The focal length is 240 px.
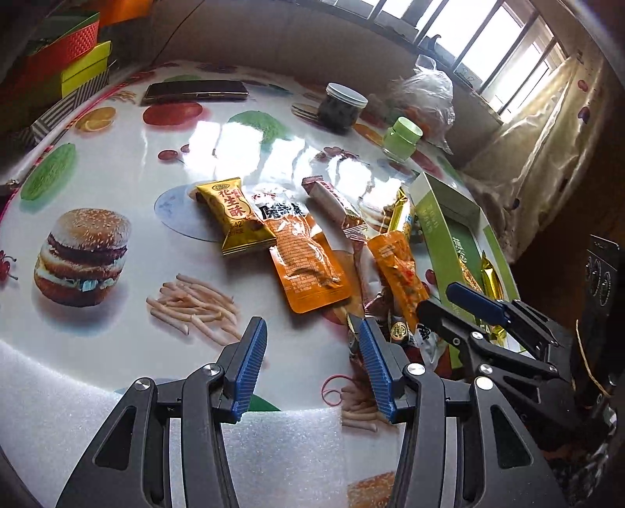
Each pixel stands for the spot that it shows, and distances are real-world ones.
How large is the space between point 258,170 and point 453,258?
21.4 cm

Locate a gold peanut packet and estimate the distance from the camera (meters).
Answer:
(238,219), 0.156 meters

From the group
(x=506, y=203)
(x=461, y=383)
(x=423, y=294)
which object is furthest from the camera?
(x=506, y=203)

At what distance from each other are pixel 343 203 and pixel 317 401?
0.534ft

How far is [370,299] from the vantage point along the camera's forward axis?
0.174 m

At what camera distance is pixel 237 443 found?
0.330 feet

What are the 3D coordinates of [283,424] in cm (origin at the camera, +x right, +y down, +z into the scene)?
(-1.6, 9.4, 11.6)

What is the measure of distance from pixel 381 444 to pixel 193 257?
18.7cm

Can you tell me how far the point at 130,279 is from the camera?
0.416 ft

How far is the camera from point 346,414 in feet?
0.443

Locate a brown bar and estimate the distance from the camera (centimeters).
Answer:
(336, 203), 20.7 centimeters

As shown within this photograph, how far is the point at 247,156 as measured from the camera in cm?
22.6

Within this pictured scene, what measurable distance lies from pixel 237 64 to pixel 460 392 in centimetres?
65.0

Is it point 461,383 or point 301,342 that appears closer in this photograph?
point 461,383

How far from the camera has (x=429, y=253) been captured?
249 millimetres

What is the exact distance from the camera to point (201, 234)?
0.537 feet

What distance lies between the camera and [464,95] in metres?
0.493

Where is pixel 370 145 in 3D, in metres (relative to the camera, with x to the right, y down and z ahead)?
(0.098, -0.190, 0.349)

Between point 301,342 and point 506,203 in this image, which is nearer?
point 301,342
